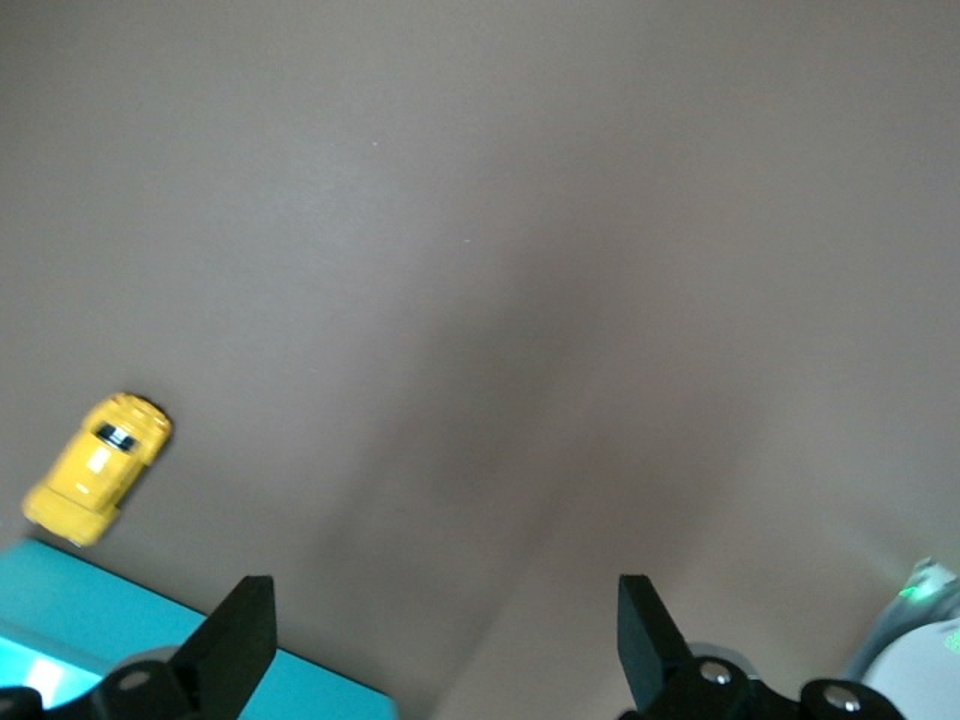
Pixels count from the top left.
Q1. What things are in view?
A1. Toy car, blue object, black gripper fingers, pale rounded object with green glow

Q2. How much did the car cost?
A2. I can't tell the toy car's price from the photo.

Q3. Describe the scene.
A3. A yellow toy car sits on a plain grey-brown surface at the left, next to a bright blue object in the lower left corner. Two black gripper fingers reach in from the bottom edge, and a pale rounded object with a green glow is at the lower right. Most of the surface is empty, with soft shadows across it.

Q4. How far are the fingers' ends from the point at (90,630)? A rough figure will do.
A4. 310 mm.

